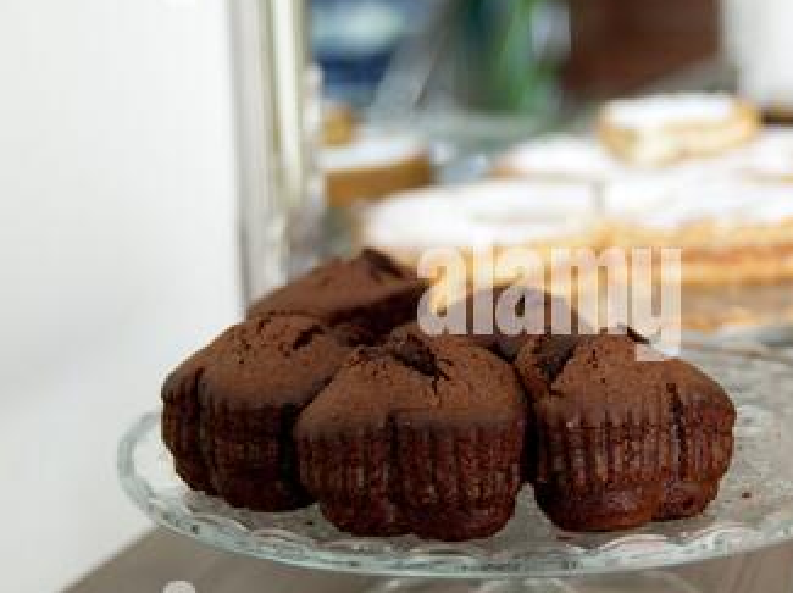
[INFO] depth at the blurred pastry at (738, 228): 1332 mm
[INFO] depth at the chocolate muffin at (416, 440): 850 mm
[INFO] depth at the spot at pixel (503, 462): 853 mm
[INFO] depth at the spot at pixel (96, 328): 1085 mm
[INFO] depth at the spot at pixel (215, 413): 878 mm
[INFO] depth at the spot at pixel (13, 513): 1026 mm
